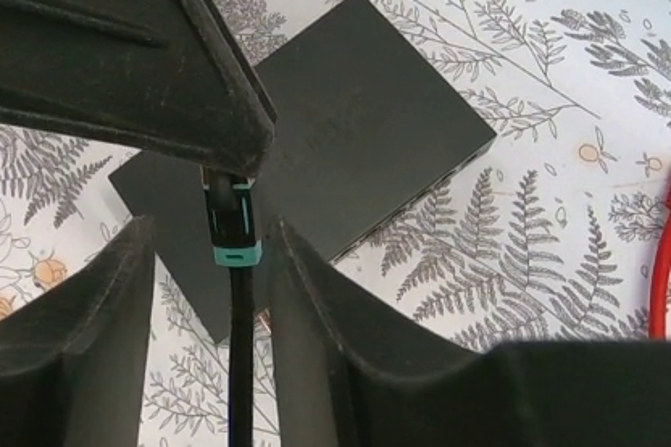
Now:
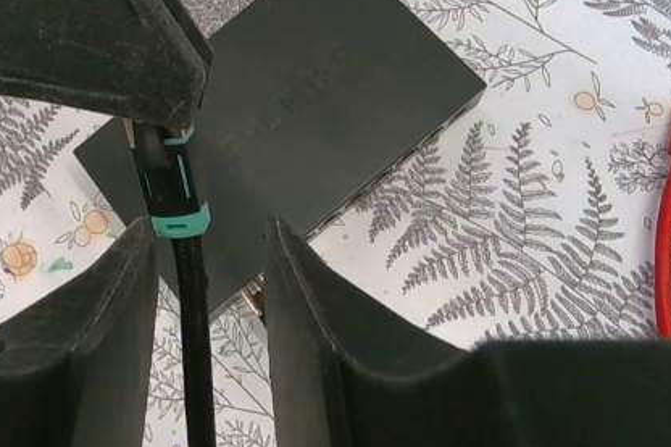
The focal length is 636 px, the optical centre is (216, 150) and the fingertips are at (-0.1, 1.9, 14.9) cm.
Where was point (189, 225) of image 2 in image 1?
[245, 257]
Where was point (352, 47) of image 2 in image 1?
[373, 93]
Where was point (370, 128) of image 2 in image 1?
[386, 168]
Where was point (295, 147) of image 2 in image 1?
[316, 183]
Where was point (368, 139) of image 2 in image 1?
[384, 179]
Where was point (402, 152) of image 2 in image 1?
[415, 192]
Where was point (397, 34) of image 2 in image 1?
[415, 83]
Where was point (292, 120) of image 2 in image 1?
[314, 157]
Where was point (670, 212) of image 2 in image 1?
[665, 261]
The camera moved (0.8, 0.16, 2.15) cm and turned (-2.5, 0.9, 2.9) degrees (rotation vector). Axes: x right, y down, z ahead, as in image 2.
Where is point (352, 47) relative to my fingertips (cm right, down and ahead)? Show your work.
In image 1: (373, 93)
Lens distortion: small
Without the rotation = (373, 93) rotated by (2.5, -0.9, -2.9) degrees = (359, 58)
Disparity in y = 58 - 47 = 11 px
Pixels from centre = 58 - 150 = -92 px
Depth = (focal length × move down - pixels from centre × move ahead) / disparity = (636 × 0.16 - (-92) × 2.15) / 11 = (101.76 - (-197.8)) / 11 = 299.56 / 11 = 27.2 cm
Right of the camera = (x - centre x) × depth / focal length = (352 - 216) × 27.2 / 636 = 5.8 cm
Down from the camera = (y - centre y) × depth / focal length = (47 - 150) × 27.2 / 636 = -4.4 cm
Offset = (right, down, depth) - fingertips = (5.8, -4.4, 27.2) - (-0.1, 1.9, 14.9) = (5.9, -6.3, 12.3) cm
Is that point where the fingertips would close? no
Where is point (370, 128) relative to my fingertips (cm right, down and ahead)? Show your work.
In image 1: (386, 168)
Lens distortion: small
Without the rotation = (386, 168) rotated by (2.5, -0.9, -2.9) degrees = (375, 132)
Disparity in x = 375 - 370 = 5 px, too small to triangulate
Depth ≈ 26.9 cm
Right of the camera = (x - centre x) × depth / focal length = (370 - 216) × 26.9 / 636 = 6.5 cm
Down from the camera = (y - centre y) × depth / focal length = (128 - 150) × 26.9 / 636 = -0.9 cm
Offset = (right, down, depth) - fingertips = (6.5, -0.9, 26.9) - (-0.1, 1.9, 14.9) = (6.6, -2.8, 12.0) cm
Is that point where the fingertips would close? no
